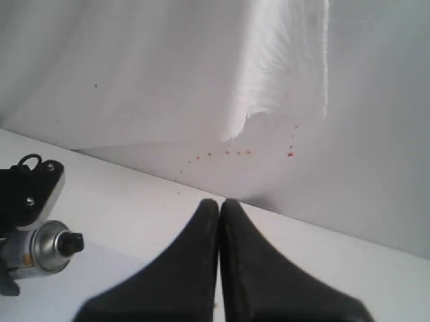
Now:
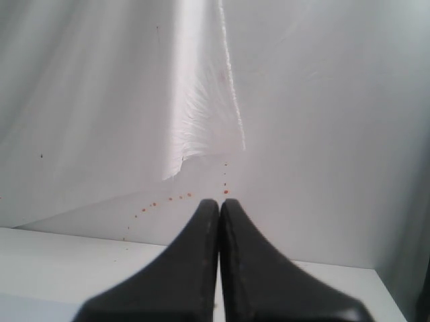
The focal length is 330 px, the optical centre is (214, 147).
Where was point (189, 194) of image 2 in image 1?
[248, 151]
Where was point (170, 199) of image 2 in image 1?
[227, 153]
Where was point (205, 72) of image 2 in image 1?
[293, 12]
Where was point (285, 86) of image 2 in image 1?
[399, 43]
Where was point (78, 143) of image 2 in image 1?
[135, 78]
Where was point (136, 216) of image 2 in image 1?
[189, 162]
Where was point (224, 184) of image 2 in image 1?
[290, 146]
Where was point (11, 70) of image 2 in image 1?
out of view
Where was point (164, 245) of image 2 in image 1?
[215, 195]
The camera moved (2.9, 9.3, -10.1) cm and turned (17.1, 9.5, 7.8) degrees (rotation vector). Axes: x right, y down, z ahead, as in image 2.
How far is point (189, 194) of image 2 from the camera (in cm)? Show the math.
In image 1: (248, 151)
Lens distortion: small
Corrected for the turn = (248, 151) rotated by (-17.1, -9.5, -7.8) degrees = (200, 251)
Disparity in y = 251 - 194 = 57 px
Pixels from centre = 251 - 147 = 104 px
Depth = (focal length · move down - pixels from centre · move ahead) / disparity = (330 · 9.3 - 104 · (-10.1)) / 57 = (3069 - (-1050.4)) / 57 = 4119.4 / 57 = 72.3 cm
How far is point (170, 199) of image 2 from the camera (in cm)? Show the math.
In image 1: (227, 153)
Lens distortion: small
Corrected for the turn = (227, 153) rotated by (-17.1, -9.5, -7.8) degrees = (179, 257)
Disparity in y = 257 - 199 = 58 px
Pixels from centre = 257 - 147 = 110 px
Depth = (focal length · move down - pixels from centre · move ahead) / disparity = (330 · 9.3 - 110 · (-10.1)) / 58 = (3069 - (-1111)) / 58 = 4180 / 58 = 72.1 cm
